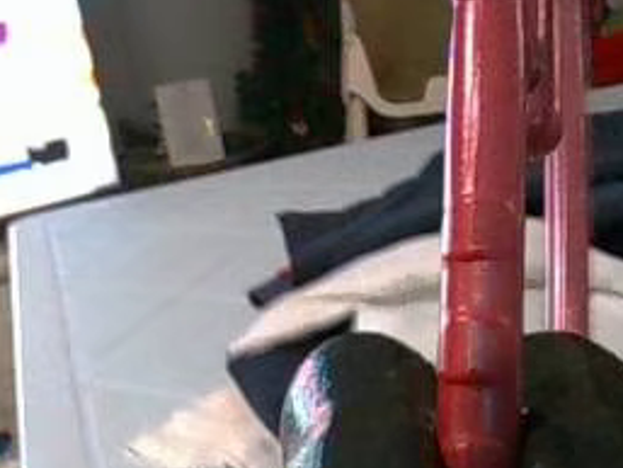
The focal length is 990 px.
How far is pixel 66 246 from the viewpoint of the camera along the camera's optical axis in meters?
0.757

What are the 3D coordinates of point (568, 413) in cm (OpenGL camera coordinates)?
(2.1, -1.5, -7.7)

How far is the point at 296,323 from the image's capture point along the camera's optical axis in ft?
1.179

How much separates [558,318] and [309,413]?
0.155ft

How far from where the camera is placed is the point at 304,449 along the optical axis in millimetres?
75

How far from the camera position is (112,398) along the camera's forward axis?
46.3cm

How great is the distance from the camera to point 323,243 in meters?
0.438

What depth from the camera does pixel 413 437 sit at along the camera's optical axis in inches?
2.86

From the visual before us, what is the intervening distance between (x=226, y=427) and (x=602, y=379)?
30.6 cm

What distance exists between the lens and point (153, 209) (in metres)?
0.817

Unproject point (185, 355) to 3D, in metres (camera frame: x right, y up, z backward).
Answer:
(-0.063, -0.063, -0.499)

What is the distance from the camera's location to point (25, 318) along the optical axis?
0.604 metres

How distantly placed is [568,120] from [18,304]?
564 mm

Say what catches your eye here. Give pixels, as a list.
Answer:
- red hanger [493,61]
